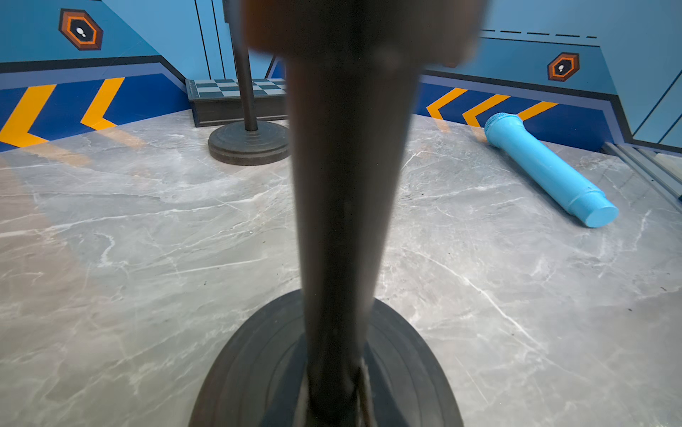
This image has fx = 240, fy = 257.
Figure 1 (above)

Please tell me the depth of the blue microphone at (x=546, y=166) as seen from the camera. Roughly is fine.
The blue microphone at (x=546, y=166) sits about 28 centimetres away.
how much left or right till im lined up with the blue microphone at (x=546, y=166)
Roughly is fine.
For the blue microphone at (x=546, y=166): 25 centimetres to the right.
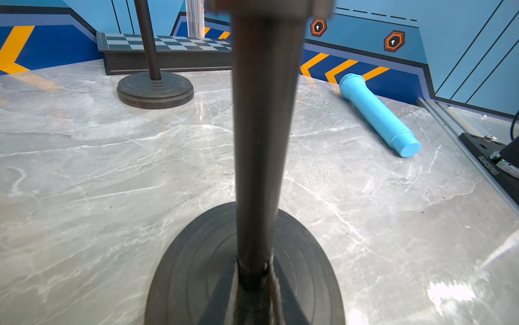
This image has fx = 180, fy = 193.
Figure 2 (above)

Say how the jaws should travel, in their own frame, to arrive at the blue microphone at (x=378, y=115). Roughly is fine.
The blue microphone at (x=378, y=115) is 21 centimetres to the right, 1 centimetre up and 24 centimetres forward.
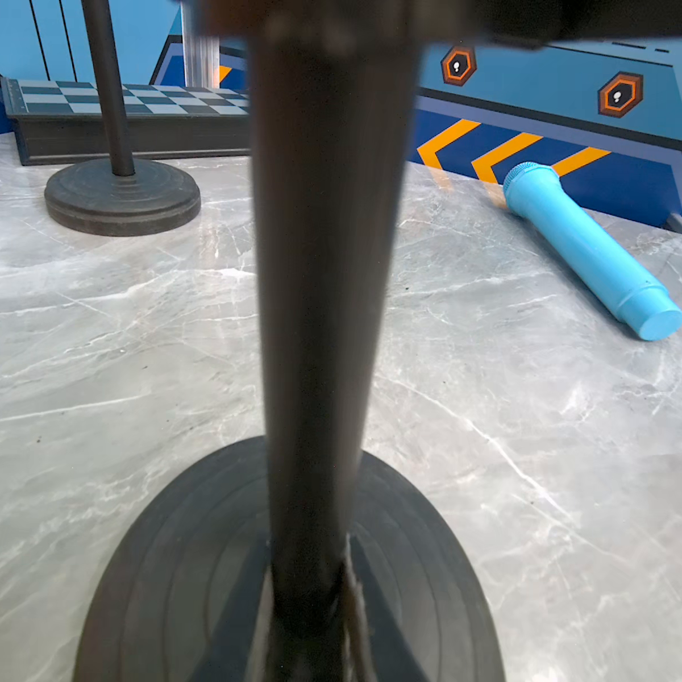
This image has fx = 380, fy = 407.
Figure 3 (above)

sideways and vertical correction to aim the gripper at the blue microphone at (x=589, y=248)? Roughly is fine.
Approximately 22 centimetres to the right and 1 centimetre up.
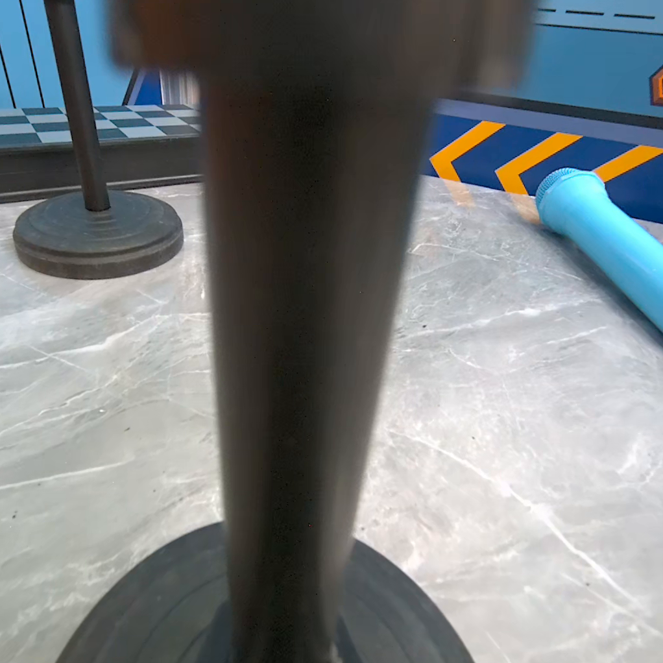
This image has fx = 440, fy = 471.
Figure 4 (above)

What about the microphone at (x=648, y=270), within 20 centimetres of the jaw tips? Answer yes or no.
no
